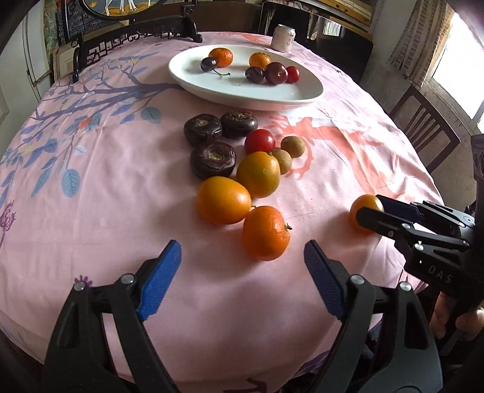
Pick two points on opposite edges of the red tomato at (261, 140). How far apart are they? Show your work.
True size ≈ 3.0 cm
Edges: (244, 142), (274, 140)
Size in pixels = √((274 − 244)² + (142 − 140)²) = 30 px
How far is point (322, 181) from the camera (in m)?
0.184
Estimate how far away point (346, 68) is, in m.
1.201
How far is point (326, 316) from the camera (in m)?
0.108
